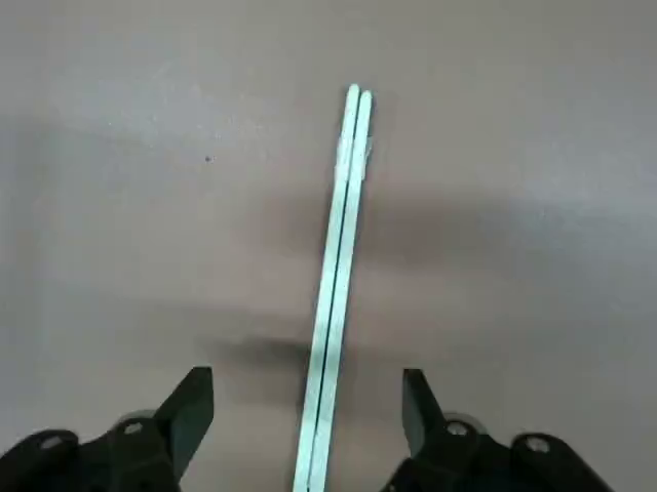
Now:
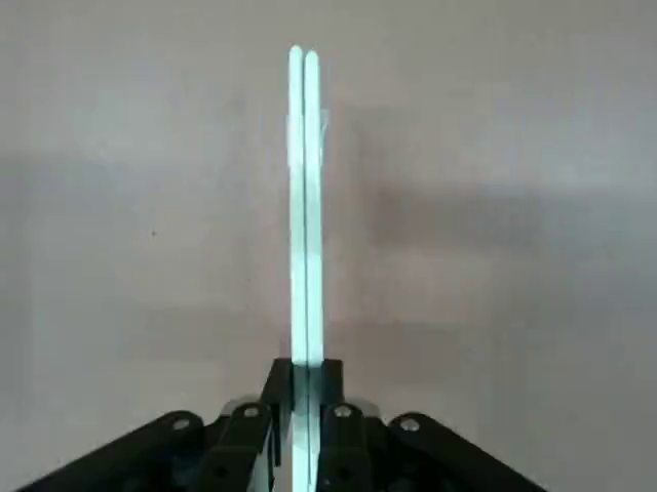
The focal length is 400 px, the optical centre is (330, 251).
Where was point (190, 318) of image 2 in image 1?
[245, 267]
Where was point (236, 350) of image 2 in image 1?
[296, 310]
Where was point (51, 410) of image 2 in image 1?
[62, 365]
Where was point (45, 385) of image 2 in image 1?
[58, 335]
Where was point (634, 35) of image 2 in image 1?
out of view
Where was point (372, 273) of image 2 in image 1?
[469, 232]
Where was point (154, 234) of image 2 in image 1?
[213, 160]
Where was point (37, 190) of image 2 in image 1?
[72, 90]
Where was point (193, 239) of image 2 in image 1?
[260, 170]
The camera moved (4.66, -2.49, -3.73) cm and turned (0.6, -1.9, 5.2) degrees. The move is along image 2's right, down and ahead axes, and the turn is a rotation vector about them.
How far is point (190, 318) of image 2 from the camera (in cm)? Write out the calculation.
Match in image 1: (245, 267)
Lens distortion: small
With the camera's turn undone = (245, 267) rotated by (-0.6, 1.9, -5.2) degrees = (261, 278)
Disparity in x = 261 - 190 = 71 px
Pixels from centre = 261 - 330 = -69 px
Depth = (focal length * move right - pixels from centre * move ahead) / disparity = (400 * 4.66 - (-69) * (-3.73)) / 71 = (1864 - 257.37) / 71 = 1606.63 / 71 = 22.6 cm
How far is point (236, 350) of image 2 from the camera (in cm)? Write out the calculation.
Match in image 1: (296, 310)
Lens distortion: small
With the camera's turn undone = (296, 310) rotated by (-0.6, 1.9, -5.2) degrees = (315, 316)
Disparity in x = 315 - 236 = 79 px
Pixels from centre = 315 - 330 = -15 px
Depth = (focal length * move right - pixels from centre * move ahead) / disparity = (400 * 4.66 - (-15) * (-3.73)) / 79 = (1864 - 55.95) / 79 = 1808.05 / 79 = 22.9 cm
